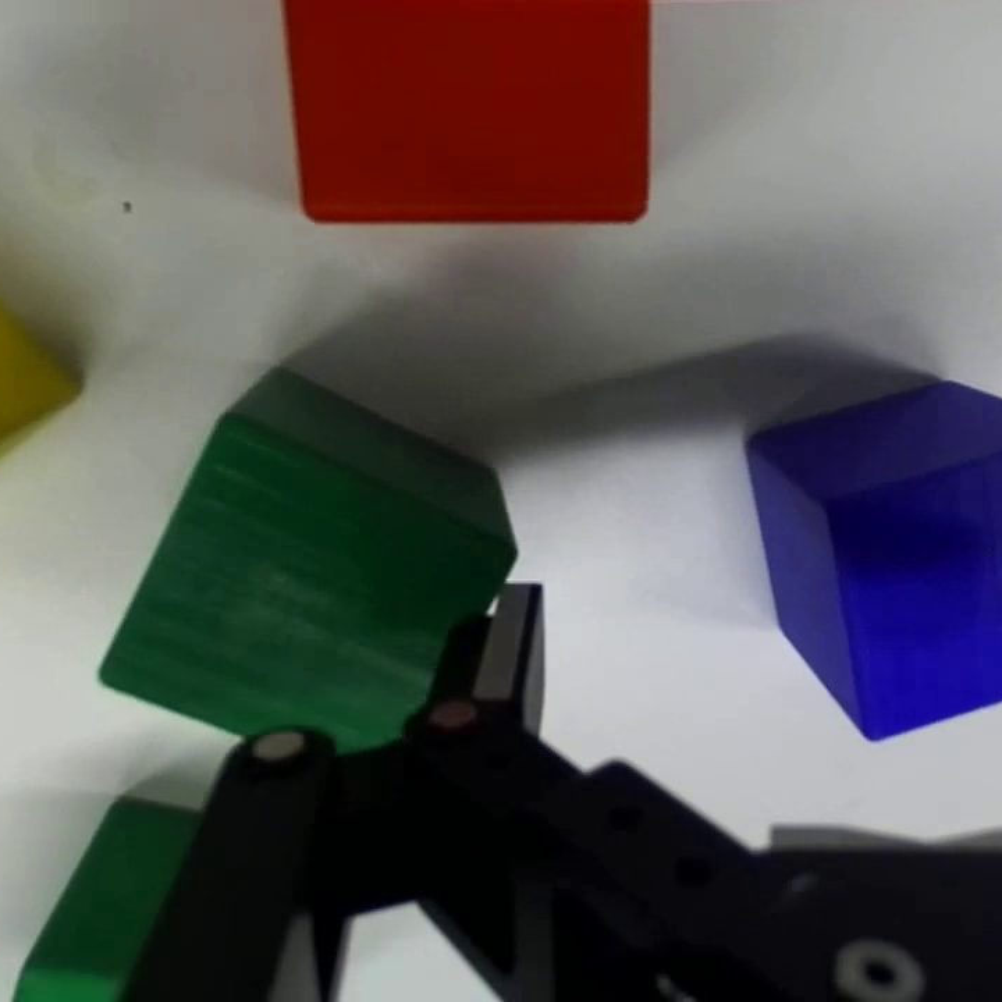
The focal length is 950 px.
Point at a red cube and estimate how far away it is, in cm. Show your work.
Position in the image: (468, 99)
Opposite edges: (294, 111), (649, 111)
Apparent span = 649 - 294 = 355 px
Physical span ~ 4.9 cm
Distance from the camera = focal length * physical span / apparent span = 950 * 4.9 / 355 = 13.1 cm
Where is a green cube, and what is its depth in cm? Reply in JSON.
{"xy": [338, 540], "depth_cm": 14.8}
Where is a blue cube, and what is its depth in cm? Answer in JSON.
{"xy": [926, 491], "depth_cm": 16.3}
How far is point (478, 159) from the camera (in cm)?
13.5
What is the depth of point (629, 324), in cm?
19.6
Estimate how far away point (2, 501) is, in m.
0.184
